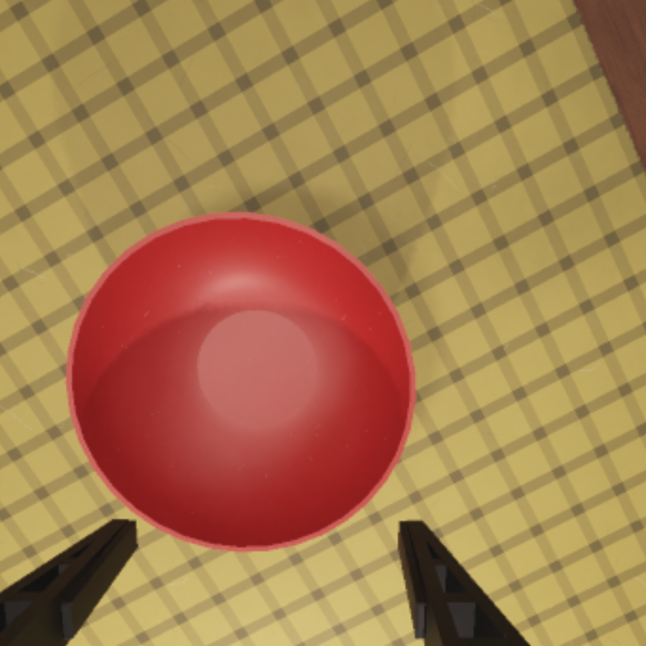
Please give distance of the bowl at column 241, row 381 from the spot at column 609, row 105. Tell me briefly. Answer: Close to 27.4 centimetres.
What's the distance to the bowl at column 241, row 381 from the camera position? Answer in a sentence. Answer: It's roughly 38.0 centimetres from the lens.
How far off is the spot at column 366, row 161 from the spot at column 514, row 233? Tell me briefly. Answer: About 9.9 centimetres apart.
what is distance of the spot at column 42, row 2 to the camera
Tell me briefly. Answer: About 36.3 centimetres from the camera.
